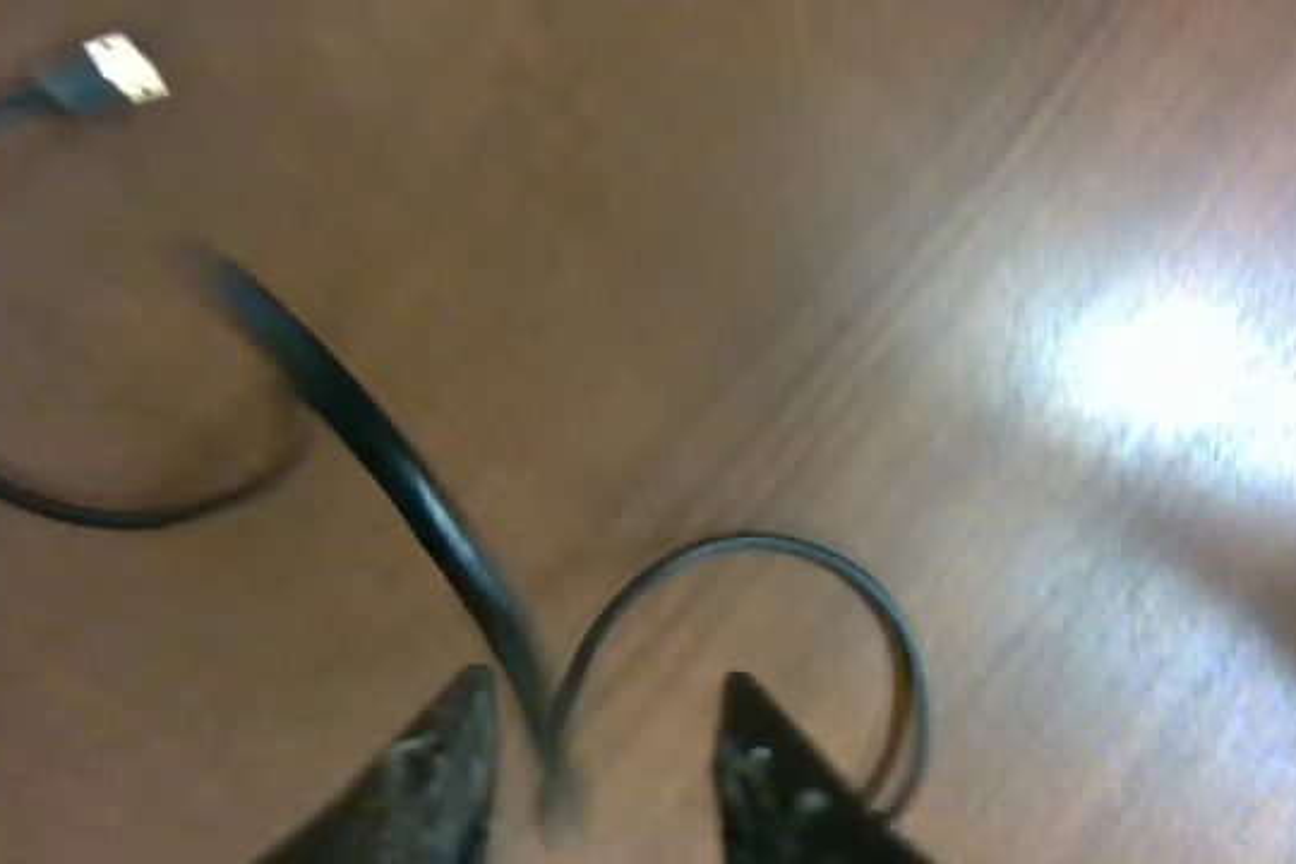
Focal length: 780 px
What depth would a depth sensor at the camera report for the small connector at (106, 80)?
252 mm.
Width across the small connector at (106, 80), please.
33 mm.
